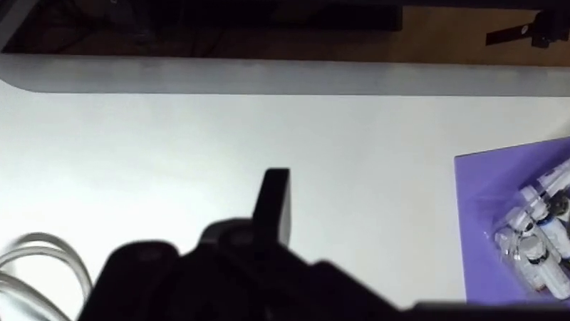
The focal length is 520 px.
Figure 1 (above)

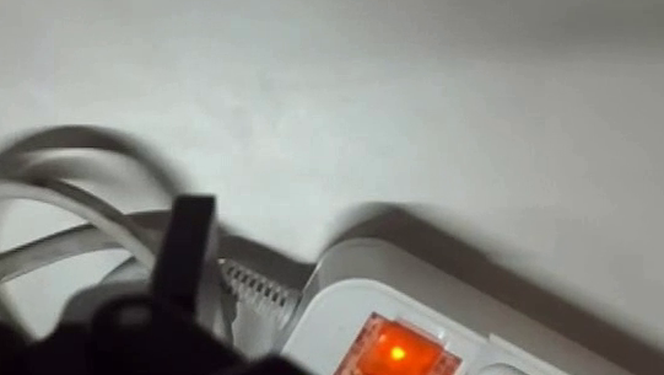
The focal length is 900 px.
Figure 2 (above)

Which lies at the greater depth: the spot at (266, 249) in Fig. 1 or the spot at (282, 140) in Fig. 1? the spot at (282, 140) in Fig. 1
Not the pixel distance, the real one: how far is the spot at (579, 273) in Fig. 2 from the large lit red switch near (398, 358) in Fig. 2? 2.9 inches
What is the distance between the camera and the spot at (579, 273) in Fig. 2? 12.5 inches
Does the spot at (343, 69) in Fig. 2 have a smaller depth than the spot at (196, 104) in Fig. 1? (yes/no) yes
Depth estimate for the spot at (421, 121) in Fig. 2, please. 12.0 inches
